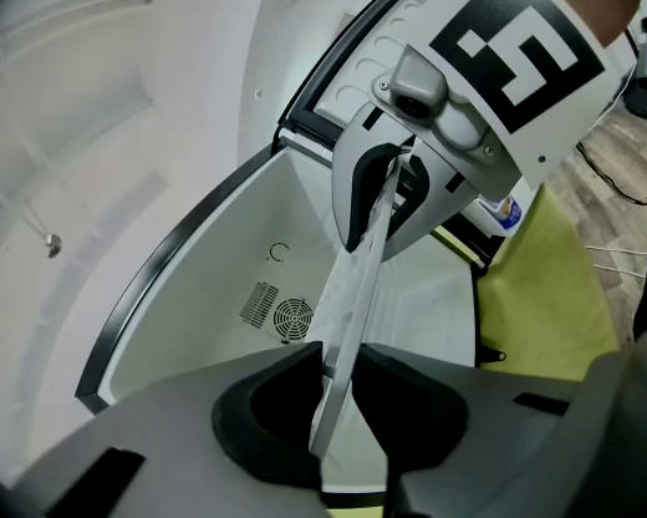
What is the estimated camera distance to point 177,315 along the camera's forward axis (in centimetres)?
18.3

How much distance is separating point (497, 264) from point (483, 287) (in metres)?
0.06

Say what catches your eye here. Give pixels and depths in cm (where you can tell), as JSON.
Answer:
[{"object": "fan vent", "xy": [291, 316], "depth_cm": 36.8}, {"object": "shelf", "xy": [357, 295]}]

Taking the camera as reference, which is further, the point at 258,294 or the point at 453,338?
the point at 258,294

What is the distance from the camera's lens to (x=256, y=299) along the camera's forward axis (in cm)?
36.3

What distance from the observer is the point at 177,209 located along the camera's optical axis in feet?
8.24

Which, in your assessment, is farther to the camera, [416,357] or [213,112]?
[213,112]

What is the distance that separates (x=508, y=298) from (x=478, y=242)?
120mm

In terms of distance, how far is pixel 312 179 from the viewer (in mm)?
298

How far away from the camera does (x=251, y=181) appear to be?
8.69 inches

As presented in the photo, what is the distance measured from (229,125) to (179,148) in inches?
37.97

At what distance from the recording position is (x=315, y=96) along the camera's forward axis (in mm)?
217

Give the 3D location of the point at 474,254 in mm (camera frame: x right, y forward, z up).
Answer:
(304, 312, 6)

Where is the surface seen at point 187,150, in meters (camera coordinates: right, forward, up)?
(-1.684, 1.827, 1.293)

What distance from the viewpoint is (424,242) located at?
32.3cm

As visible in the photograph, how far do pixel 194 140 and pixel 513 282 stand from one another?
2.70 metres

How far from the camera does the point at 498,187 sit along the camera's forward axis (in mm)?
78

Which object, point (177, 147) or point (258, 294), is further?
point (177, 147)
